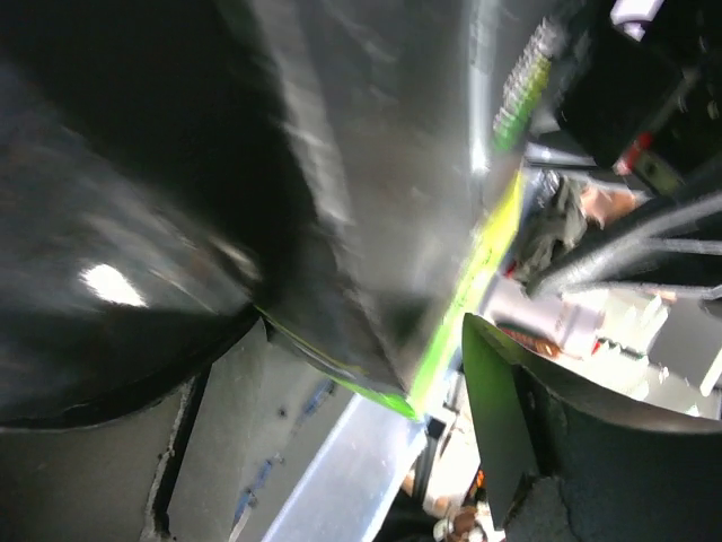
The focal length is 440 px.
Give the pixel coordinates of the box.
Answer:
(372, 168)

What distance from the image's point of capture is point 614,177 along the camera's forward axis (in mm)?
295

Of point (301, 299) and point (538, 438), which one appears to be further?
point (301, 299)

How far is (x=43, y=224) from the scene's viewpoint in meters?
0.07

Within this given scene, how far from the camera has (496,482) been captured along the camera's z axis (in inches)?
4.31

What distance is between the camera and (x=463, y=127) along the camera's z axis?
0.09 m

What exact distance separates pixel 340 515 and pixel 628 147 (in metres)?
0.32

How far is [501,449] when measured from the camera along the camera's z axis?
0.346ft

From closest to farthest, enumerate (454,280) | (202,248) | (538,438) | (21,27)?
(21,27), (538,438), (202,248), (454,280)

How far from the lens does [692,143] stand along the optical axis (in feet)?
0.60

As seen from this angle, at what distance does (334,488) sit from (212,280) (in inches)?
9.35

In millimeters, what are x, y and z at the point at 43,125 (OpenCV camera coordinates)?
(-50, -23, 68)

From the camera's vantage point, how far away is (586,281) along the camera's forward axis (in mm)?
154

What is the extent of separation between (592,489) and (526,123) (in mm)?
102

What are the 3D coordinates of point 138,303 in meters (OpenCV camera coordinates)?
(-0.051, 0.007, 0.098)

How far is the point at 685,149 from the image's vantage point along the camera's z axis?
7.26 inches

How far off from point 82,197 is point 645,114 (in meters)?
0.20

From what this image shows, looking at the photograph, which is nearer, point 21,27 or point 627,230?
point 21,27
